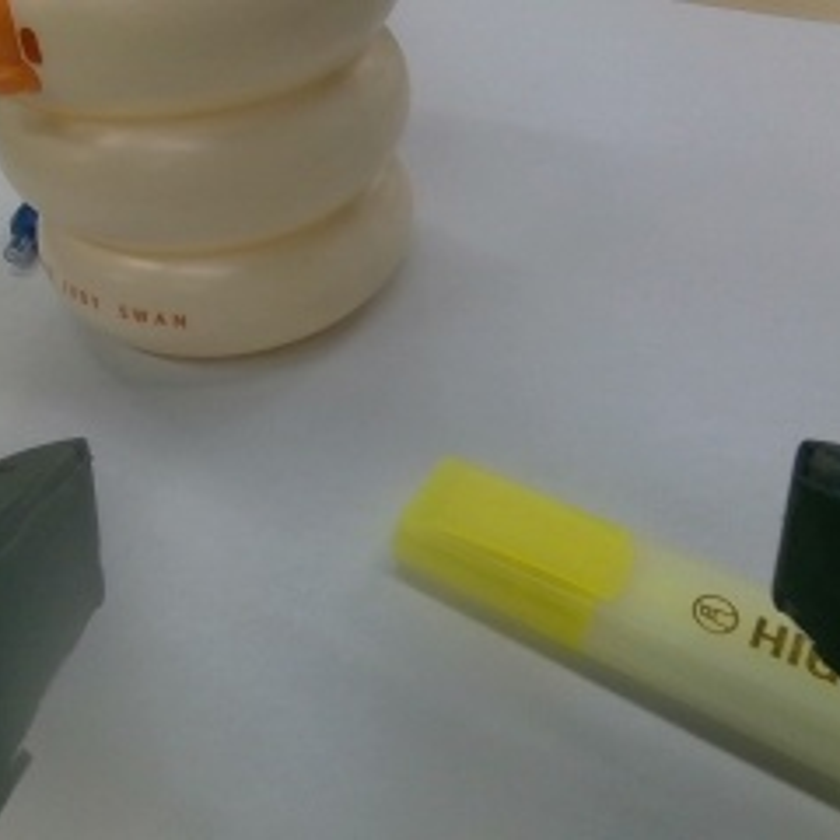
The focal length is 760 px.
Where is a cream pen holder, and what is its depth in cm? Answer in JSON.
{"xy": [201, 117], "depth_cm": 15.2}
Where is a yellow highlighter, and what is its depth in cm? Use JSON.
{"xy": [659, 621], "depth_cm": 12.7}
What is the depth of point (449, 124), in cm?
28.0
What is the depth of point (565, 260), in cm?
21.9
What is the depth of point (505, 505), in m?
0.14
